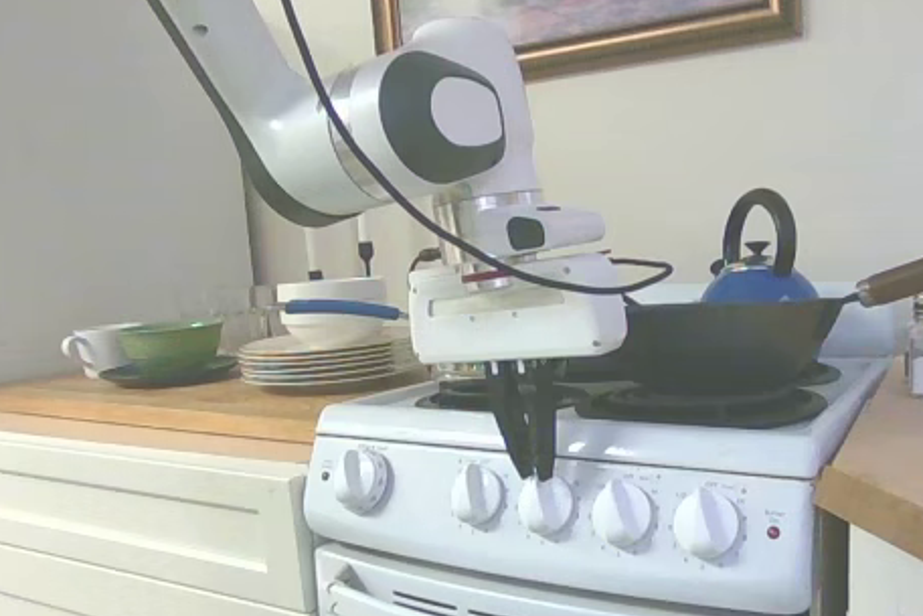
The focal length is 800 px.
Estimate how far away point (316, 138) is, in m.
0.522
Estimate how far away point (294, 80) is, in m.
0.568
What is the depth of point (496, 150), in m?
0.551
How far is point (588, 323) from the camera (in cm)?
56.7
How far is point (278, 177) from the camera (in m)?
0.551
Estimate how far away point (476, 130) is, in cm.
53.0
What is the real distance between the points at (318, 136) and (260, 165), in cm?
6.1
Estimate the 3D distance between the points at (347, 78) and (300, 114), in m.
0.043
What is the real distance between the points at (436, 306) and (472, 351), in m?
0.052
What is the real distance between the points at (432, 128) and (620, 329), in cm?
19.1
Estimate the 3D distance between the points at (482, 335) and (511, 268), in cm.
6.2
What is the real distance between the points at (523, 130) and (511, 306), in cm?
13.1
